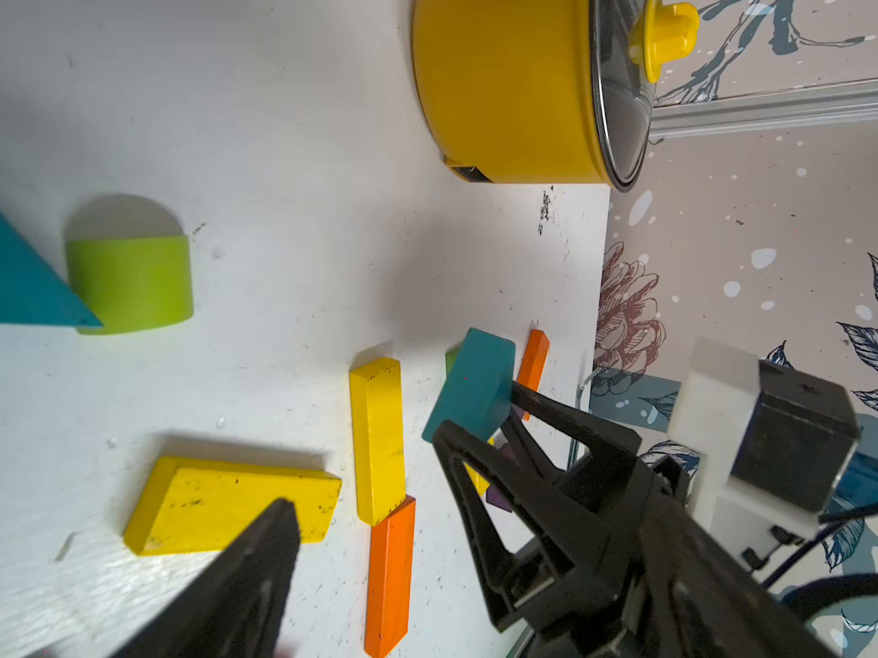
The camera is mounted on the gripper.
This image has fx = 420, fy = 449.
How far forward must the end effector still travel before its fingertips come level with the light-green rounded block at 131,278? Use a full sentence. Only counting the approach direction, the light-green rounded block at 131,278 is forward of the fingertip plane by 0.061 m.
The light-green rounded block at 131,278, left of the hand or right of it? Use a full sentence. The side of the gripper that the light-green rounded block at 131,278 is on is the left.
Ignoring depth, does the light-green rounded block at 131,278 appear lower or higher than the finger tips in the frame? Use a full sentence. In the frame, the light-green rounded block at 131,278 appears higher than the finger tips.
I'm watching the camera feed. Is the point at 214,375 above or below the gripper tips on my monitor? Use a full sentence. The point at 214,375 appears above the gripper tips in the picture.
